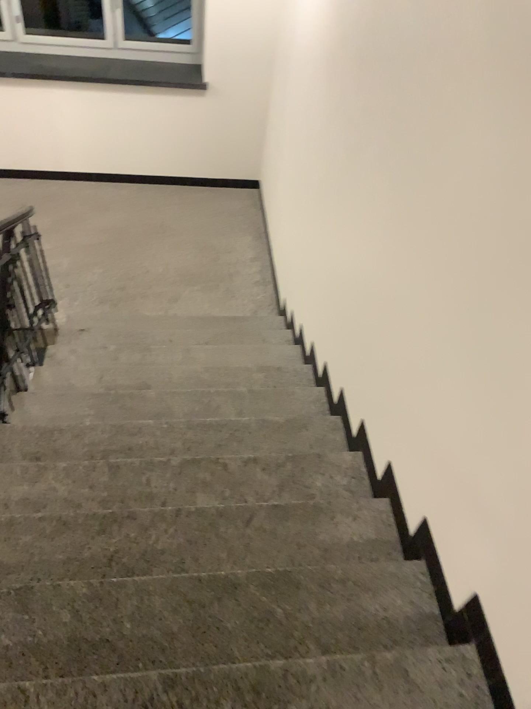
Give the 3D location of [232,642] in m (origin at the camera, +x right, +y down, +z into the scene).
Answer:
(-0.09, 0.82, 1.64)

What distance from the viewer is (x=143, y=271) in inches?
191

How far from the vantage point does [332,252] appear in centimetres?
296

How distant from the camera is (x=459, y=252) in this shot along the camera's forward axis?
1642mm

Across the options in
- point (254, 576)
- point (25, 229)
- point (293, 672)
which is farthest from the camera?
point (25, 229)

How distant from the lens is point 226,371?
334 cm

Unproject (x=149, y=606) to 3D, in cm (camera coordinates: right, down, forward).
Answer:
(-33, 74, 170)

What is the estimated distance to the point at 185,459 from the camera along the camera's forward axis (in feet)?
8.16

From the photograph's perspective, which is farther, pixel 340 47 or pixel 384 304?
pixel 340 47

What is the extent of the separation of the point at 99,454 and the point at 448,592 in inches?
58.2

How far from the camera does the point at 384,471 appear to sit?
227 centimetres

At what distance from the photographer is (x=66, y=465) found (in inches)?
94.6

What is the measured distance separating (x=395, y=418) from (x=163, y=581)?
955 mm

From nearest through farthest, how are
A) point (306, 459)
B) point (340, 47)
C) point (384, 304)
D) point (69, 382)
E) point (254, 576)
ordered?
point (254, 576) → point (384, 304) → point (306, 459) → point (340, 47) → point (69, 382)

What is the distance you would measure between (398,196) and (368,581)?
1285mm

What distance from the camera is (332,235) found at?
9.71 ft

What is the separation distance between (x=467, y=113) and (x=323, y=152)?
5.27 feet

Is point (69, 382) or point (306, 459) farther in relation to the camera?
point (69, 382)

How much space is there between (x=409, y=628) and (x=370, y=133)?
1.80 metres

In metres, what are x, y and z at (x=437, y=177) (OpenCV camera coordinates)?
(0.52, -0.51, 1.78)

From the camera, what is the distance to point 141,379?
3.20 m

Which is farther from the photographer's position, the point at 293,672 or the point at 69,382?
the point at 69,382

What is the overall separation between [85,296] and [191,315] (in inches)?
32.9
